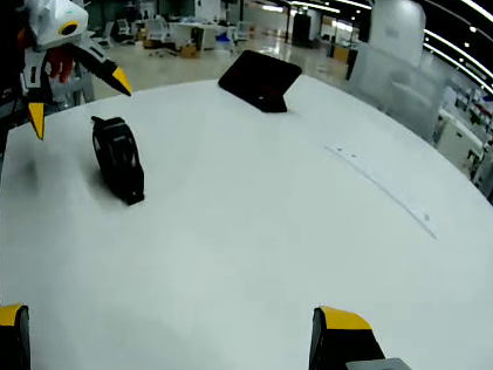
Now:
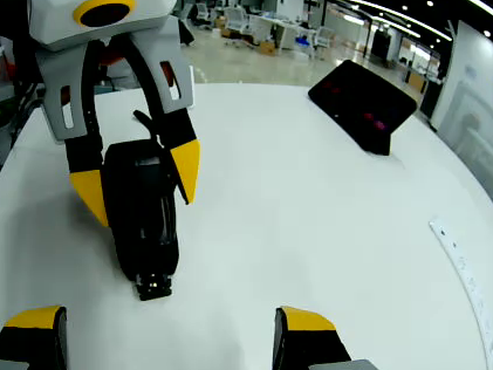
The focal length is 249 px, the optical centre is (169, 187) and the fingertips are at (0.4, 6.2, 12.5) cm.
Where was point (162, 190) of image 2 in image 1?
[128, 135]
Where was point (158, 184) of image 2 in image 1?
[125, 133]
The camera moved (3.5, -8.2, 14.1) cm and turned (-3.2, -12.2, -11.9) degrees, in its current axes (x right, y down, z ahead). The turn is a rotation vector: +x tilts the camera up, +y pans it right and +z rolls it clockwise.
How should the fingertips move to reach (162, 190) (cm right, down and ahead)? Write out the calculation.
Same point in image 1: (128, 135)
Lens distortion: small
With the camera's turn undone = (128, 135) rotated by (3.2, 12.2, 11.9) degrees = (194, 119)
Disparity in y = 119 - 190 = -71 px
Pixels from centre = 119 - 187 = -68 px
Depth = (focal length * move down - pixels from centre * move ahead) / disparity = (249 * (-8.2) - (-68) * 14.1) / (-71) = (-2041.8 - (-958.8)) / (-71) = -1083 / (-71) = 15.3 cm
Right of the camera = (x - centre x) * depth / focal length = (162 - 169) * 15.3 / 249 = -0.4 cm
Down from the camera = (y - centre y) * depth / focal length = (190 - 187) * 15.3 / 249 = 0.2 cm
Offset = (right, down, depth) - fingertips = (-0.4, 0.2, 15.3) - (0.4, 6.2, 12.5) = (-0.8, -6.0, 2.8) cm
If I closed now, would that point be between the fingertips? no
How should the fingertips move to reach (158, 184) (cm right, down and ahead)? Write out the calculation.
Same point in image 1: (125, 133)
Lens distortion: small
With the camera's turn undone = (125, 133) rotated by (3.2, 12.2, 11.9) degrees = (191, 116)
Disparity in y = 116 - 184 = -68 px
Pixels from centre = 116 - 187 = -71 px
Depth = (focal length * move down - pixels from centre * move ahead) / disparity = (249 * (-8.2) - (-71) * 14.1) / (-68) = (-2041.8 - (-1001.1)) / (-68) = -1040.7 / (-68) = 15.3 cm
Right of the camera = (x - centre x) * depth / focal length = (158 - 169) * 15.3 / 249 = -0.7 cm
Down from the camera = (y - centre y) * depth / focal length = (184 - 187) * 15.3 / 249 = -0.2 cm
Offset = (right, down, depth) - fingertips = (-0.7, -0.2, 15.3) - (0.4, 6.2, 12.5) = (-1.1, -6.4, 2.8) cm
If I closed now, would that point be between the fingertips? no
